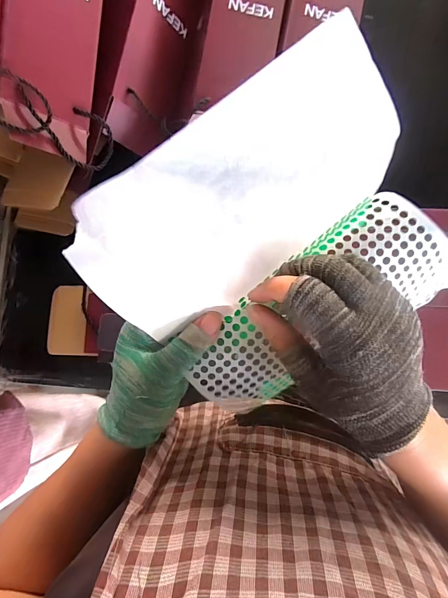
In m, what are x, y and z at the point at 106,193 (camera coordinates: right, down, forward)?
(-0.066, -0.059, 0.181)

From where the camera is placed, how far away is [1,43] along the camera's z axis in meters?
0.36

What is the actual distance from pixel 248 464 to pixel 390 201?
22.8 centimetres

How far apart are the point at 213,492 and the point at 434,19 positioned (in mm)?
760

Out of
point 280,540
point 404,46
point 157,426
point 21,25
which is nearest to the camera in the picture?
point 280,540

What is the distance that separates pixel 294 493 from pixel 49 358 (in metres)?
0.47

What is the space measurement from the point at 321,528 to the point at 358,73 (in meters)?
0.28

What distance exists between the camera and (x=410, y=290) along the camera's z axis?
0.813ft

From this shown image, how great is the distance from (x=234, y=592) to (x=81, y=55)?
566 mm

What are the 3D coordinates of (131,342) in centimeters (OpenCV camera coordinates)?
(-6.9, 3.3, 23.5)

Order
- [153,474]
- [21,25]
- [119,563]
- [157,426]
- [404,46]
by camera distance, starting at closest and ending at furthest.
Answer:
[119,563]
[153,474]
[157,426]
[21,25]
[404,46]

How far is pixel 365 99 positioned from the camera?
7.73 inches

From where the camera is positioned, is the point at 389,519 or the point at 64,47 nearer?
the point at 389,519

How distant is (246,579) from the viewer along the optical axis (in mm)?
170

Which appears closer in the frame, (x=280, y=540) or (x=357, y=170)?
(x=280, y=540)

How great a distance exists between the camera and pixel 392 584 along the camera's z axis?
0.540ft

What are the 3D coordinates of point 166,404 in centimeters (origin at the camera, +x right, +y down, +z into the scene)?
(-4.3, 7.9, 23.2)

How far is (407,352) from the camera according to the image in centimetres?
17.1

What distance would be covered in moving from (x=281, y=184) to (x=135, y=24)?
43.2cm

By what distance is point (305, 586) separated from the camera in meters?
0.17

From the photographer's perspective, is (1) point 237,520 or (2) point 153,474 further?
(2) point 153,474

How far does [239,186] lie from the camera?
0.19m

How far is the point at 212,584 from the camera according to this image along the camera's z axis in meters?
0.17
